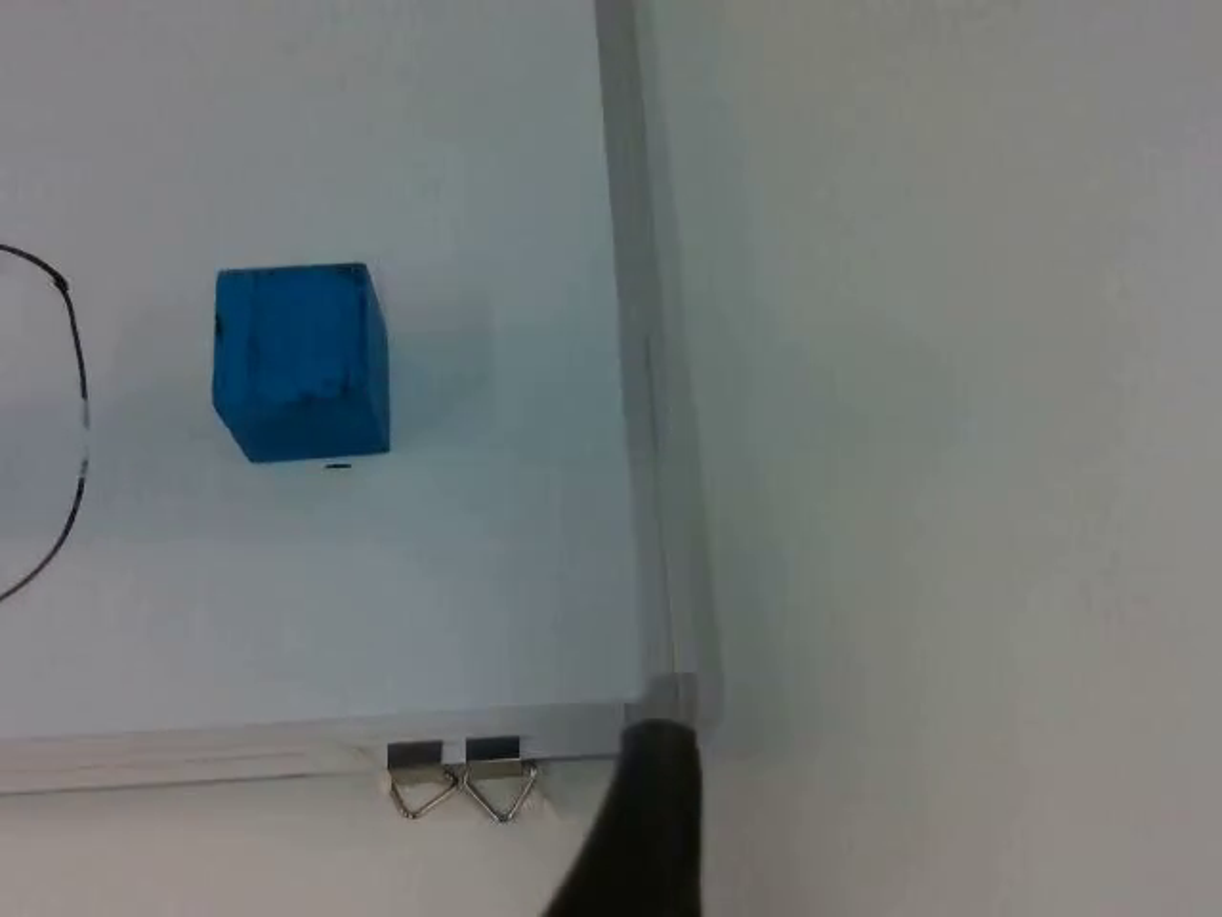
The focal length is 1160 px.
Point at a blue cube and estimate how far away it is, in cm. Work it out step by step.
Pixel: (298, 363)
Opposite edges: (295, 266), (304, 458)
Size in pixels = sqrt((304 - 295)^2 + (458 - 266)^2) = 192 px
Physical size ≈ 6.6 cm
Distance = focal length * physical size / size in pixels = 1160 * 6.6 / 192 = 39.9 cm
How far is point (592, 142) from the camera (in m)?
0.46
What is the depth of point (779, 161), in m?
0.46
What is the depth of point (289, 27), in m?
0.48
